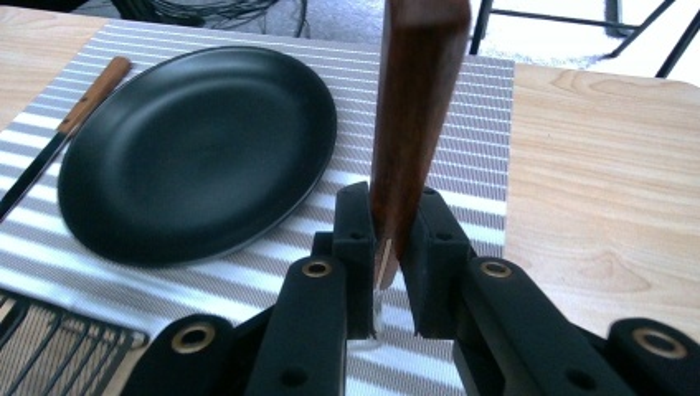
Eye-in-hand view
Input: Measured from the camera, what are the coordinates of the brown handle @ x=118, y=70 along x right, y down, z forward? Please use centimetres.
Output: (-23.1, -12.7, 35.5)
